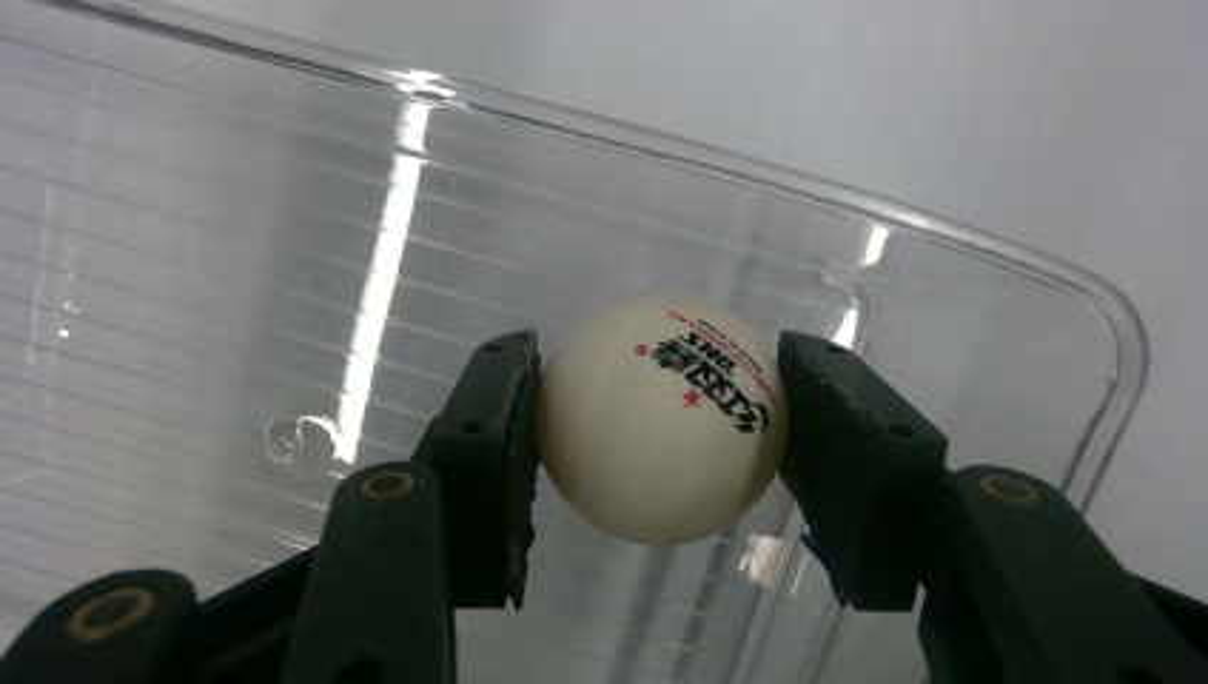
[request] Do you know how wide the white ball is?
[reply] Approx. 3.2 cm.
[request] Give me the range from the camera to the white ball.
[reply] Approx. 7.2 cm.
